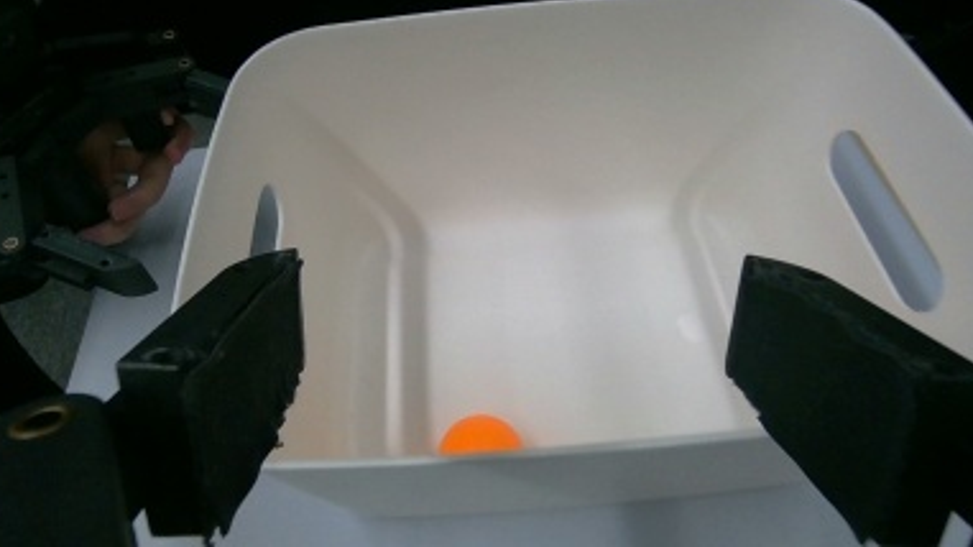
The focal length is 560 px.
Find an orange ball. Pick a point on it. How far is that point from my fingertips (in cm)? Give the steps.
Where the fingertips would meet: at (505, 272), depth ≈ 11.2 cm
Orange ball: at (478, 435), depth ≈ 25.8 cm
Ahead = object depth - fingertip depth = 25.8 - 11.2 = 14.6 cm
Right of the fingertips ≈ -0.1 cm
Down from the fingertips ≈ 8.5 cm
Straight-line distance = √(ahead² + right² + down²) = √(14.6² + (-0.1)² + 8.5²) = 16.9 cm
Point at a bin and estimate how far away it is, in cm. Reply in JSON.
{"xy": [560, 100], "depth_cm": 27.9}
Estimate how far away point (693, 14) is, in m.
0.240
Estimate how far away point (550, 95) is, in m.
0.276
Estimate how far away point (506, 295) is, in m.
0.326
